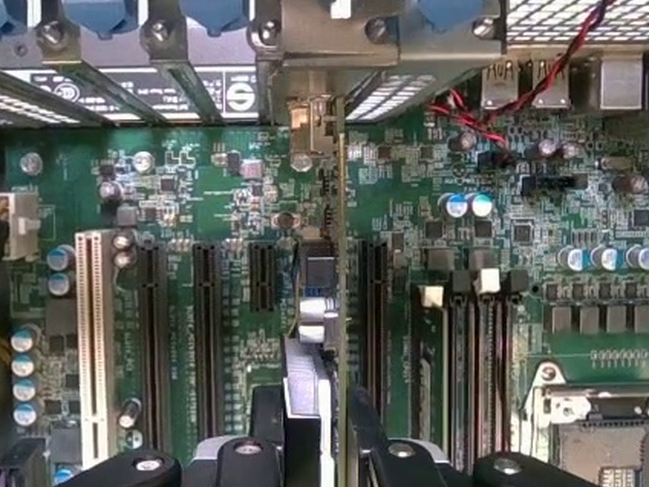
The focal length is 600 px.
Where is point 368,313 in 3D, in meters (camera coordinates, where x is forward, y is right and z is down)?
(0.226, 0.016, 0.025)

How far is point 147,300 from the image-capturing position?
0.216 m

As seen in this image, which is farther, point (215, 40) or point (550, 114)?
point (550, 114)

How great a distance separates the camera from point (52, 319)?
0.214 metres

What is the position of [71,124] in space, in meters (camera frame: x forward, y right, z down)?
(0.208, -0.091, -0.043)

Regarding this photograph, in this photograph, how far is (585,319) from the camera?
23.3 cm

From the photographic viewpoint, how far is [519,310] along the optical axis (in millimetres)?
236

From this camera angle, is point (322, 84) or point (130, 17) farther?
point (322, 84)

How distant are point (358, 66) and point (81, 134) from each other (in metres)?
0.135

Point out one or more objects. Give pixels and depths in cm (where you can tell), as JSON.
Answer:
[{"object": "CPU socket", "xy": [620, 434], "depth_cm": 24.2}, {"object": "gpu", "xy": [317, 303]}]

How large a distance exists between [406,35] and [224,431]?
6.57 inches

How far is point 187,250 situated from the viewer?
221mm

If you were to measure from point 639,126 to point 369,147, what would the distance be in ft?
0.300

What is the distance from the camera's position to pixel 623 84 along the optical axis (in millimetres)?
204

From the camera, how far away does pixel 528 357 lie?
238 mm

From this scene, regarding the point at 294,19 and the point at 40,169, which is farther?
the point at 40,169

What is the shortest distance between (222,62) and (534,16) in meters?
0.088

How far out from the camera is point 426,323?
0.759ft
